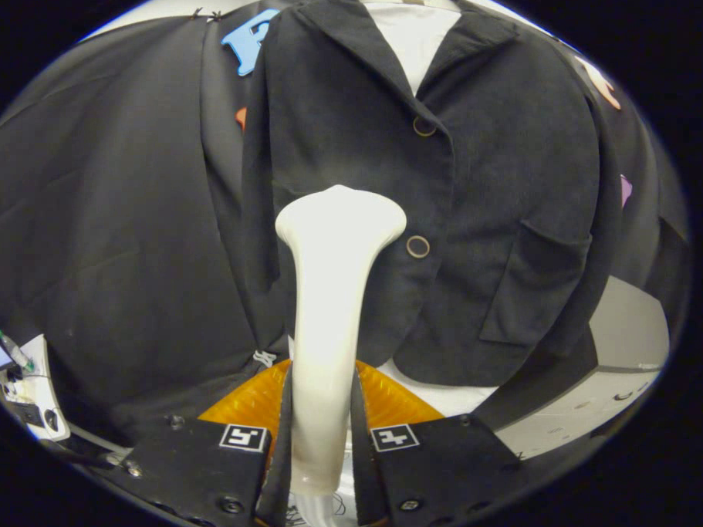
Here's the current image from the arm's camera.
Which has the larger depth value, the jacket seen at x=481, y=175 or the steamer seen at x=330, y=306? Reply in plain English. Looks like the jacket.
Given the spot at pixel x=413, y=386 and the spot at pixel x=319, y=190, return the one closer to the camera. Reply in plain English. Should be the spot at pixel x=319, y=190.
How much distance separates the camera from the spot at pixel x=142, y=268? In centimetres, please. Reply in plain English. Looks like 61.6 cm.
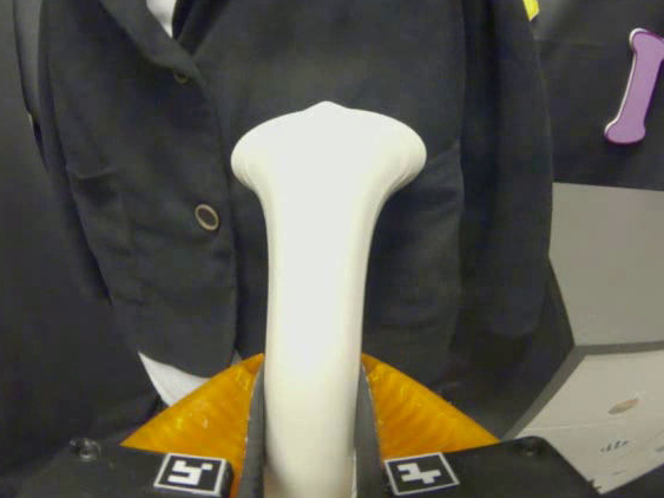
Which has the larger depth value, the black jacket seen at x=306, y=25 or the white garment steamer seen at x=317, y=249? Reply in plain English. Looks like the black jacket.
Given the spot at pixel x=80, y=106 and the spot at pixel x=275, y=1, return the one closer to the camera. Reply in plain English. Should be the spot at pixel x=275, y=1.
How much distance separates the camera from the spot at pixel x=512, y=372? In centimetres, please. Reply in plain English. Looks like 36.4 cm.
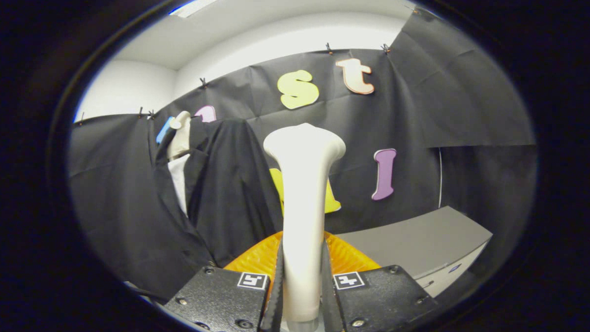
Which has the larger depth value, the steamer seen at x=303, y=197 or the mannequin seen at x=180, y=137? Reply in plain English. Looks like the mannequin.
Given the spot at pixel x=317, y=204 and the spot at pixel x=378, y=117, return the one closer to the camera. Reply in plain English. Should be the spot at pixel x=317, y=204.
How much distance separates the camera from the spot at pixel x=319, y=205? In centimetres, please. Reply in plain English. Looks like 12.4 cm.
